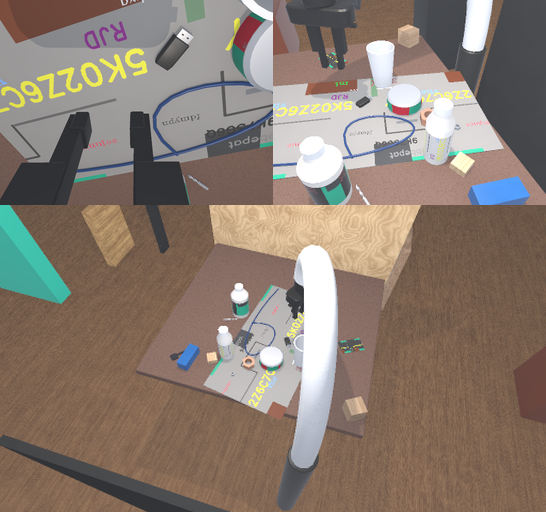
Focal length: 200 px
the spot at x=189, y=26 z-depth - 0.193 m.
the spot at x=251, y=130 rearward offset from the plug at x=173, y=49 - 0.075 m.
depth reading for the spot at x=97, y=55 - 0.210 m.
straight-line distance the spot at x=226, y=7 to the plug at x=173, y=49 - 0.058 m.
distance between the spot at x=15, y=96 and the spot at x=151, y=14 - 0.182 m.
nearest to cam (the spot at x=226, y=7|the spot at x=272, y=121) - The spot at x=226, y=7.
viewer distance to the spot at x=151, y=14 - 0.187 m.
the spot at x=15, y=96 depth estimate - 0.241 m.
